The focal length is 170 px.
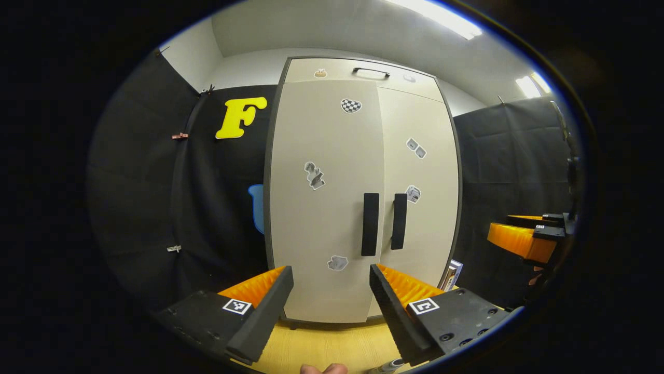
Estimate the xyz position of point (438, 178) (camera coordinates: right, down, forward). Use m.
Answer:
(0.272, -0.031, 0.361)

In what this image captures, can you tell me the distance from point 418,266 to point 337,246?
24.7 cm

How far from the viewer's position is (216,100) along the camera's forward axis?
28.76 inches

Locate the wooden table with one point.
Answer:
(321, 348)

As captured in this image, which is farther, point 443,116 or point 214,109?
point 214,109

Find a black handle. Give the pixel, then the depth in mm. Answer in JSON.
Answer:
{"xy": [370, 71], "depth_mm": 378}

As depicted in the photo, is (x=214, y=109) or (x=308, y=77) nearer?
(x=308, y=77)

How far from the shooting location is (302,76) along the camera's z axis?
0.368m

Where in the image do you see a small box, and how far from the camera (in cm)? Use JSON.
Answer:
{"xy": [451, 276], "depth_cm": 44.9}

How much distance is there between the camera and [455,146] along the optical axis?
365 mm

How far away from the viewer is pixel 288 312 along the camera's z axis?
0.321 m

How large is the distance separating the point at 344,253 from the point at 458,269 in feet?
1.802

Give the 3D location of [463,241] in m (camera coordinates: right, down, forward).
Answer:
(0.887, 0.394, 0.803)

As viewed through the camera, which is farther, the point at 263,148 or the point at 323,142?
the point at 263,148

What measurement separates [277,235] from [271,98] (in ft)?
3.122

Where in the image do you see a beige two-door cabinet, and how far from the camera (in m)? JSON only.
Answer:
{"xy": [332, 208], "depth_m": 0.324}

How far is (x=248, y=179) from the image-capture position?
32.14 inches

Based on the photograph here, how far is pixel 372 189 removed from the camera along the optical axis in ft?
1.057

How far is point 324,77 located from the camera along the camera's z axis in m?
0.373

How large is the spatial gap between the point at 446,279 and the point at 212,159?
4.306 feet

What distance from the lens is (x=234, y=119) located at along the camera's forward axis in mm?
778
